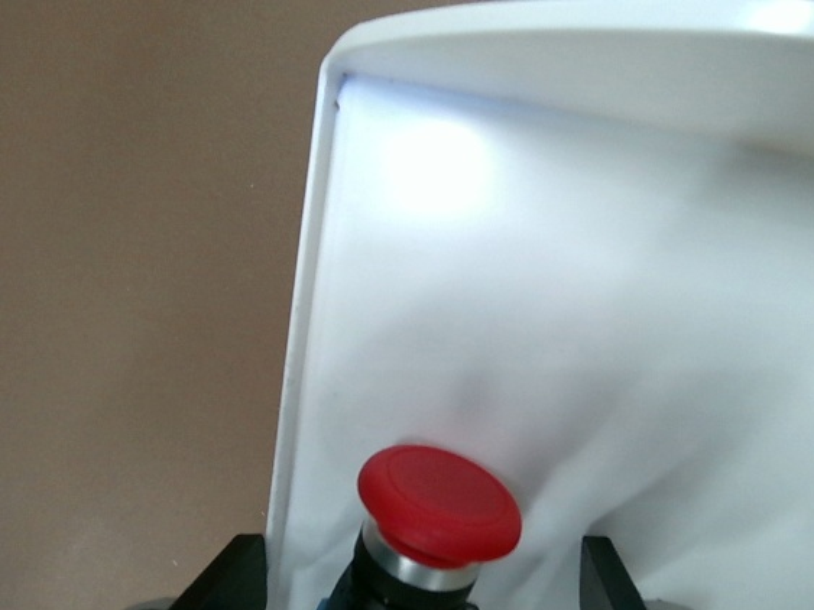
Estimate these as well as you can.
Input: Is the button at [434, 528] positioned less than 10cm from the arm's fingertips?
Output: yes
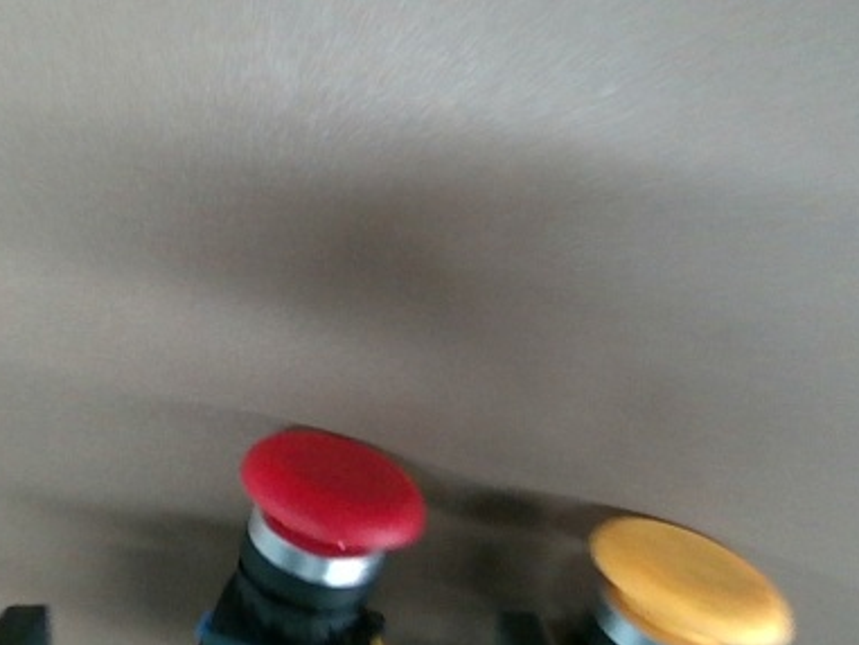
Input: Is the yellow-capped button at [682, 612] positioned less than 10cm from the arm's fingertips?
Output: yes
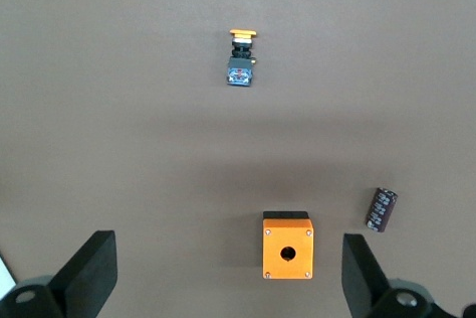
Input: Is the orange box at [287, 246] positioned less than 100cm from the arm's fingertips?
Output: yes
